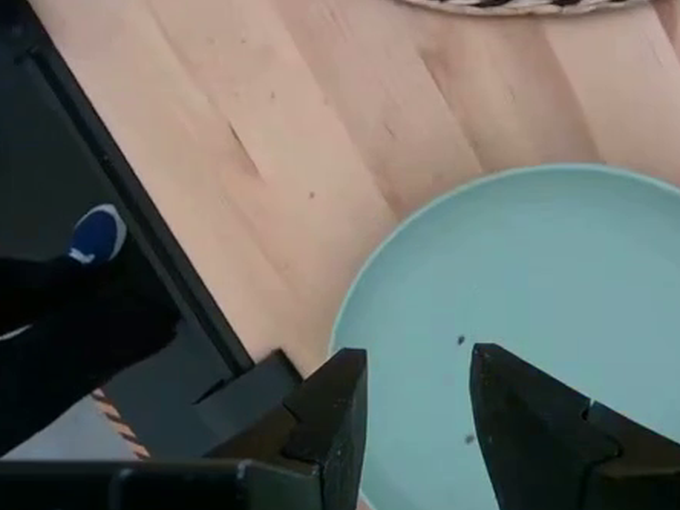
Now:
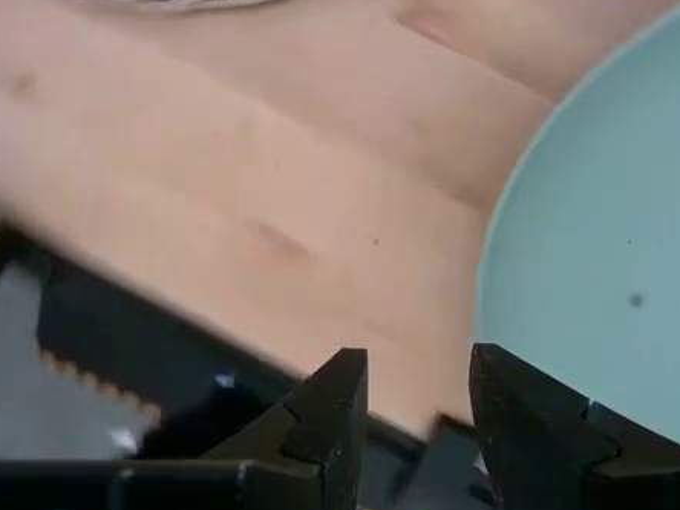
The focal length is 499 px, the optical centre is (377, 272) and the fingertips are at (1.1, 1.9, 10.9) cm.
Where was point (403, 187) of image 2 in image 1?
[354, 167]
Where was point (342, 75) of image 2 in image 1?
[360, 63]
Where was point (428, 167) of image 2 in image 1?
[377, 166]
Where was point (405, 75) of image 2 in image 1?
[401, 92]
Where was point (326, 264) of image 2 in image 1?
[266, 190]
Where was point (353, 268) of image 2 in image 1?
[284, 206]
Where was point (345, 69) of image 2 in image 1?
[364, 60]
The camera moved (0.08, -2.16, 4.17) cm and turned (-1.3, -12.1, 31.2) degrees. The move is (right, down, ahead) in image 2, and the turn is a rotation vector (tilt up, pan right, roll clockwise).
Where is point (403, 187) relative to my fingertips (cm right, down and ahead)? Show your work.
Match in image 1: (354, 167)
Lens distortion: small
Without the rotation = (354, 167) rotated by (1.3, 12.1, -31.2) degrees = (400, 155)
Shift in y = 155 - 187 = -32 px
Pixels from centre = 155 - 272 = -117 px
Depth = (focal length * move down - pixels from centre * move ahead) / shift = (499 * (-2.16) - (-117) * 4.17) / (-32) = (-1077.84 - (-487.89)) / (-32) = -589.95 / (-32) = 18.4 cm
Right of the camera = (x - centre x) * depth / focal length = (403 - 377) * 18.4 / 499 = 1.0 cm
Down from the camera = (y - centre y) * depth / focal length = (187 - 272) * 18.4 / 499 = -3.1 cm
From the fingertips = (right, down, depth) - fingertips = (1.0, -3.1, 18.4) - (1.1, 1.9, 10.9) = (-0.1, -5.0, 7.5) cm
Between the fingers? no
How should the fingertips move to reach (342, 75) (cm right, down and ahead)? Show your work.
Match in image 1: (360, 63)
Lens distortion: small, but the point shifts too little to triangulate reliably
Depth by eye ≈ 17.6 cm
Right of the camera = (x - centre x) * depth / focal length = (342 - 377) * 17.6 / 499 = -1.2 cm
Down from the camera = (y - centre y) * depth / focal length = (75 - 272) * 17.6 / 499 = -6.9 cm
From the fingertips = (right, down, depth) - fingertips = (-1.2, -6.9, 17.6) - (1.1, 1.9, 10.9) = (-2.3, -8.8, 6.7) cm
Between the fingers? no
